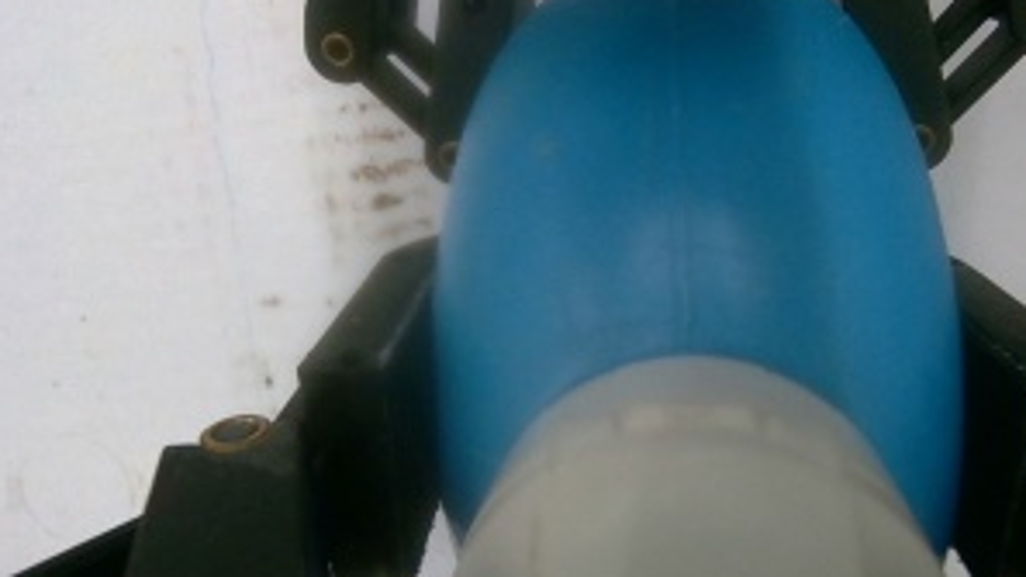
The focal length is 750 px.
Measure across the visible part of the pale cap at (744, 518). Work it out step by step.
Actual span ≈ 3.5 cm
Endpoints: (478, 518), (910, 518)
Apparent span = 910 - 478 = 432 px
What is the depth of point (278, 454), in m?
0.069
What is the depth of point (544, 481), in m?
0.060
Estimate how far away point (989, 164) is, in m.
0.254
